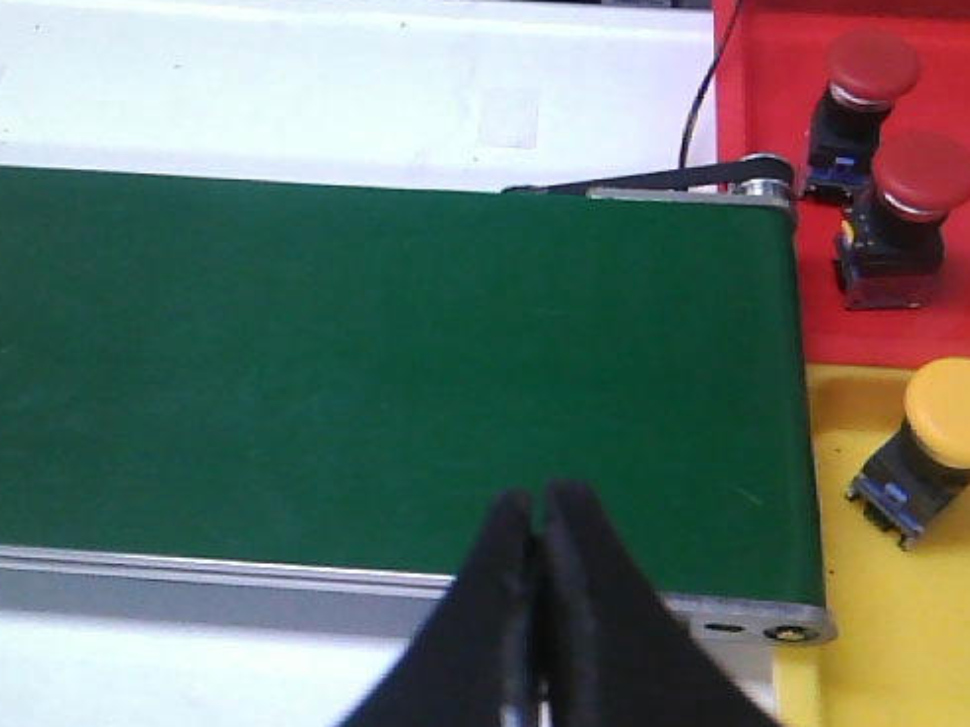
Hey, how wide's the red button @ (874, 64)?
0.036 m
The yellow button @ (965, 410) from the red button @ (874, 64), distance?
0.156 m
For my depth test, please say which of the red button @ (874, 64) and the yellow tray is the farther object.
the red button
